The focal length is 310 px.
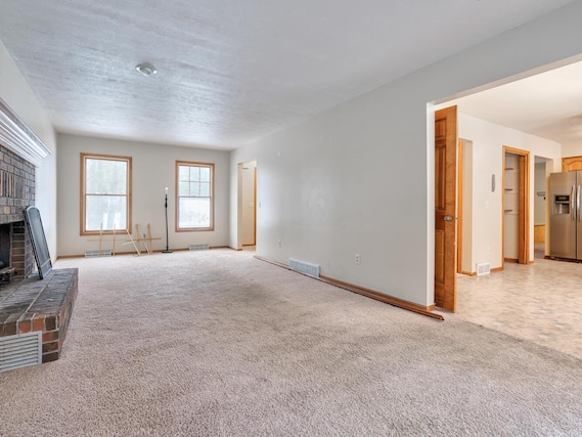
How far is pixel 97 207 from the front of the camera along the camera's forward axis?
645cm

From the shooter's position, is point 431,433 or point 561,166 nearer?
point 431,433

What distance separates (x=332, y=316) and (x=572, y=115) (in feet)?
16.5

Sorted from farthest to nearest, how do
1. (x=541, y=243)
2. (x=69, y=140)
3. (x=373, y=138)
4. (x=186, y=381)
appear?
(x=541, y=243)
(x=69, y=140)
(x=373, y=138)
(x=186, y=381)

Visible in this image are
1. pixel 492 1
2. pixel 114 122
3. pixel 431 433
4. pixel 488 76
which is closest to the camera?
pixel 431 433

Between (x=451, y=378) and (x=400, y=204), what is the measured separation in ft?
6.27

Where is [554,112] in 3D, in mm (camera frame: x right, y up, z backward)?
(3922, 1587, -4743)

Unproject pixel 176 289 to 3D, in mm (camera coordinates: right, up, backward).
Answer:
(-1495, -917, -3917)

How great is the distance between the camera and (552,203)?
6721mm

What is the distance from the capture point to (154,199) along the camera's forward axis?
23.1ft

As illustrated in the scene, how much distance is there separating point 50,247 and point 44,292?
311 cm

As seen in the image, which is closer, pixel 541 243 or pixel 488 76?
pixel 488 76

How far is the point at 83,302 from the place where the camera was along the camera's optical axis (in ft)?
10.8

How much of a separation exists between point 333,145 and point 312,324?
103 inches

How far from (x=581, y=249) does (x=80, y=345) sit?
8.44 meters

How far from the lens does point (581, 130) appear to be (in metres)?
5.84

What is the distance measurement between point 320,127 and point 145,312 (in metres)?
3.45

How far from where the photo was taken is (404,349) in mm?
2348

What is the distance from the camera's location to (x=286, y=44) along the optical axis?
2.73m

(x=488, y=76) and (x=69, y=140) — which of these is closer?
(x=488, y=76)

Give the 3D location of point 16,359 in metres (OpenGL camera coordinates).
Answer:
(-1.82, -0.94, -1.95)

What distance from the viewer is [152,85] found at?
358 cm

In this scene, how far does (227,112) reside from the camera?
464 cm
